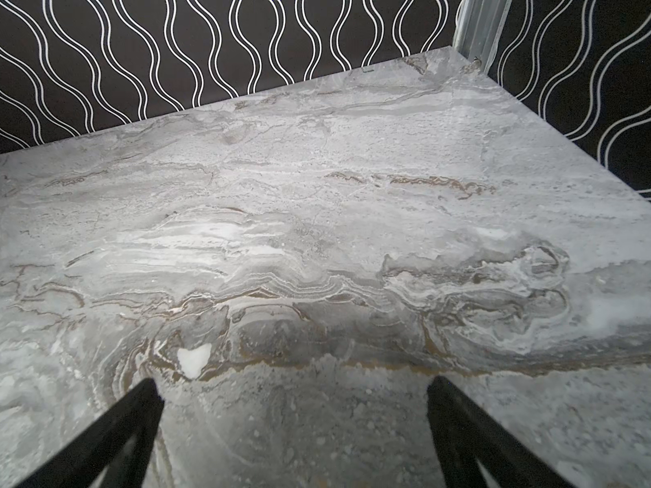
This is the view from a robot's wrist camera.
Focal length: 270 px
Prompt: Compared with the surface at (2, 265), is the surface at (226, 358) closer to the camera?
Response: Yep

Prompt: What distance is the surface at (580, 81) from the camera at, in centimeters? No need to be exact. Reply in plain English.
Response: 29 centimeters.

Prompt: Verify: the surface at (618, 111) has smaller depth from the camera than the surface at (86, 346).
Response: Nope

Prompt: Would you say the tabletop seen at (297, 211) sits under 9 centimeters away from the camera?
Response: Nope

